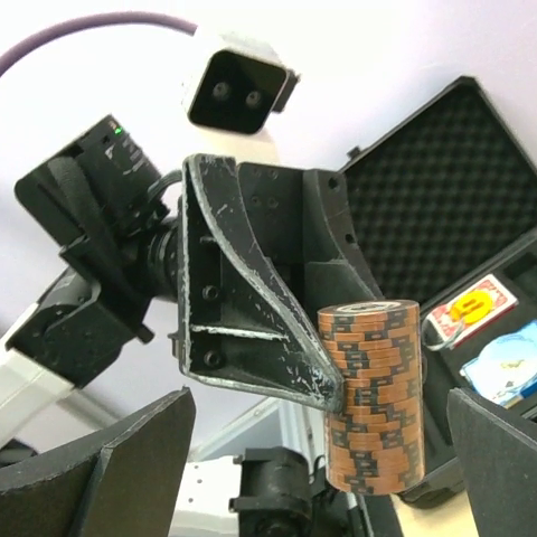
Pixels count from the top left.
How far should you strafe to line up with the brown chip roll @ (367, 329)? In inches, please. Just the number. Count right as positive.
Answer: 0.7
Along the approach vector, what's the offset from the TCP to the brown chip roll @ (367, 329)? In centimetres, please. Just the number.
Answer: 3.3
